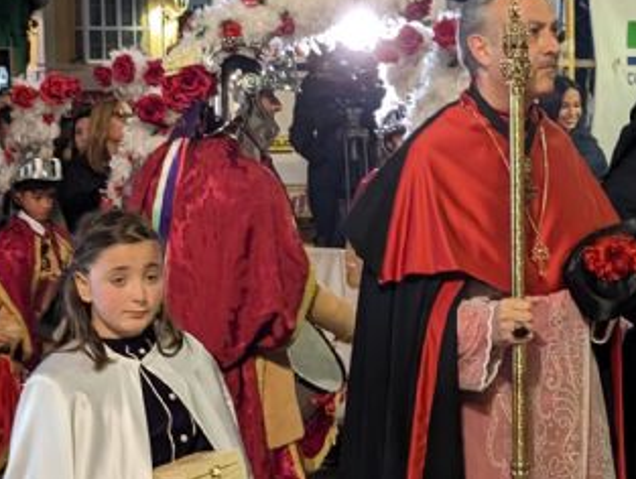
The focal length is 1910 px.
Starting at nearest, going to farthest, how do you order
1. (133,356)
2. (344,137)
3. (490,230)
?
(133,356) < (490,230) < (344,137)

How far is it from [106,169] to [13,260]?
2632 millimetres

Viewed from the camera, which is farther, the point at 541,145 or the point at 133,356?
the point at 541,145

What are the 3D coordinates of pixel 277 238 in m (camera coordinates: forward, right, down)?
(6.94, -0.15, 0.00)

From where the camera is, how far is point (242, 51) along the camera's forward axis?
24.7 feet

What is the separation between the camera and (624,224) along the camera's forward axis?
597 cm

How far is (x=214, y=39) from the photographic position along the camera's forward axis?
753 cm

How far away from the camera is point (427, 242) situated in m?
5.57

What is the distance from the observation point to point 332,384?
26.0 feet

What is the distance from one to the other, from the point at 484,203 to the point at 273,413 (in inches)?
73.5

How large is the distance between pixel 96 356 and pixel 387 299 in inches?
50.0

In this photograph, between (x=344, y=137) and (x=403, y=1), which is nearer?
(x=403, y=1)

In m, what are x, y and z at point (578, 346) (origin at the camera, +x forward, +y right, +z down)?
(5.60, 0.76, 0.31)

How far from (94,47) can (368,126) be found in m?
34.2

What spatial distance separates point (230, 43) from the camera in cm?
752

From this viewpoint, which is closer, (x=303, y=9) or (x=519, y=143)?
(x=519, y=143)

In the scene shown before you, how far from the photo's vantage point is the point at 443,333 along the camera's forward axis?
549 centimetres

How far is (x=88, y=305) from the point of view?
4765mm

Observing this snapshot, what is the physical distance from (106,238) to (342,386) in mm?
3532

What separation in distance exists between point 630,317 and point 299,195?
8.41 m

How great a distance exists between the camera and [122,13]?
154ft

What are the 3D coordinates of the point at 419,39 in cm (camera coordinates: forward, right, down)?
(929, 49, -97)

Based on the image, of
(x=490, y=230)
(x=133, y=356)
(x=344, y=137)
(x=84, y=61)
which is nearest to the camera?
(x=133, y=356)
